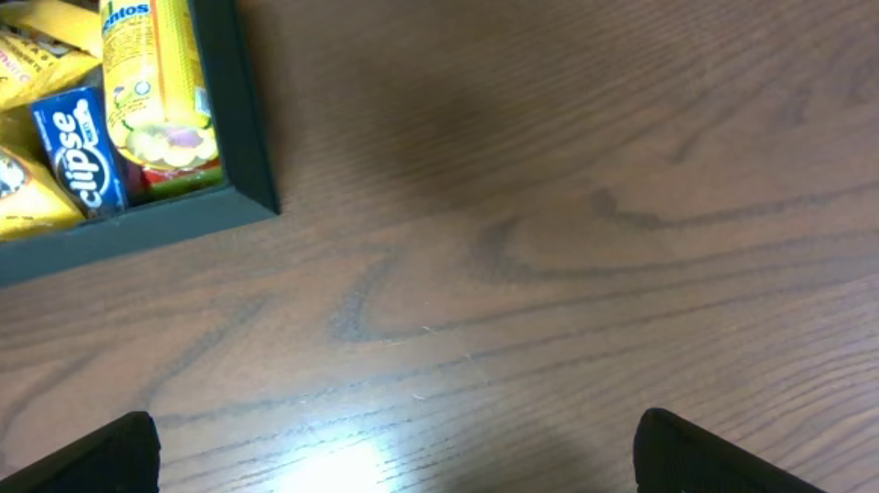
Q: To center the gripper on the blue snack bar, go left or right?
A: Left
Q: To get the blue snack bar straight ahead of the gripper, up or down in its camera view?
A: Up
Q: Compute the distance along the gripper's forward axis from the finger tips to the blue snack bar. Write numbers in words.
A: Nineteen centimetres
